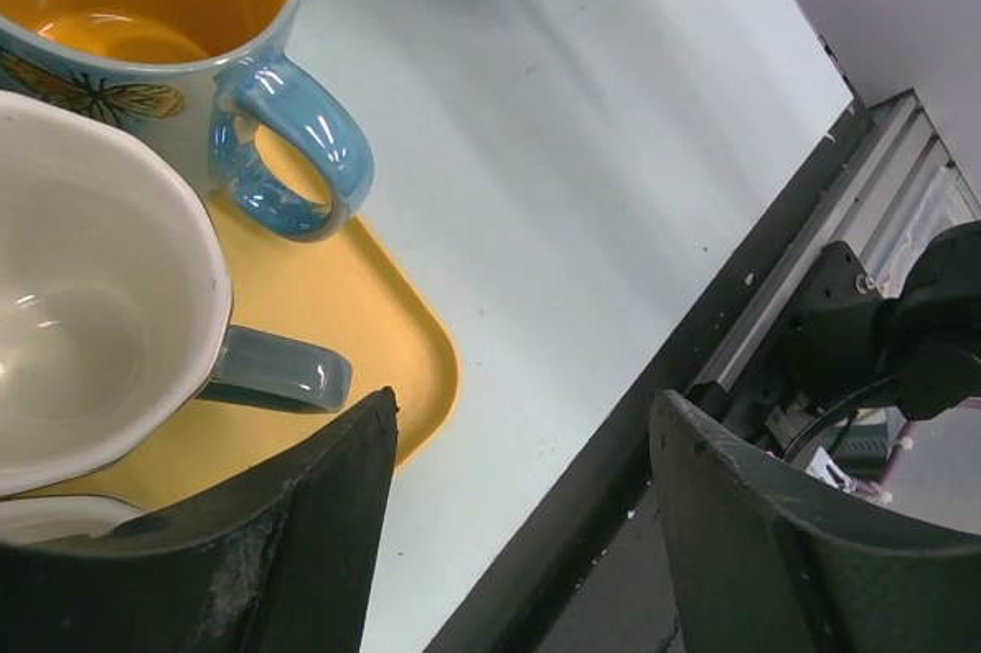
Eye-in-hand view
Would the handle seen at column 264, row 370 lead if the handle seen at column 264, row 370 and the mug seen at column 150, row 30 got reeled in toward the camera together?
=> yes
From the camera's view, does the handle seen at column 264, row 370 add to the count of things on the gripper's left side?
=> yes
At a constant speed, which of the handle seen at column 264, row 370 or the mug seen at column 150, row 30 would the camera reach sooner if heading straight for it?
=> the handle
